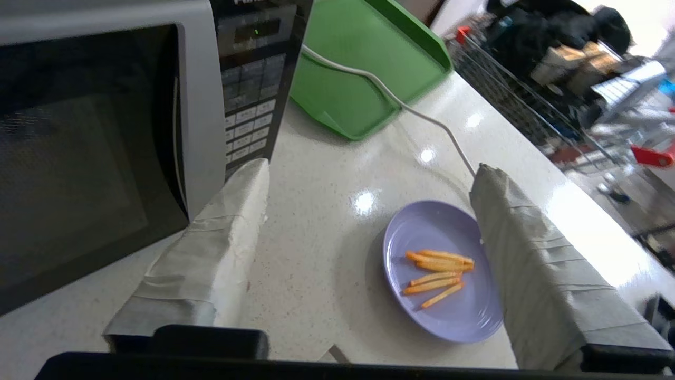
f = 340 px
Looking through the camera, the point at column 310, row 72 is about 55.1 cm away.
Seen from the camera, the point at column 95, row 344 lies at a depth of 30.3 cm.
The distance between the lens and the point at column 331, row 199 is 45.9 cm.
The point at column 310, row 72 lies at a distance from the point at column 331, row 199 of about 22.6 cm.
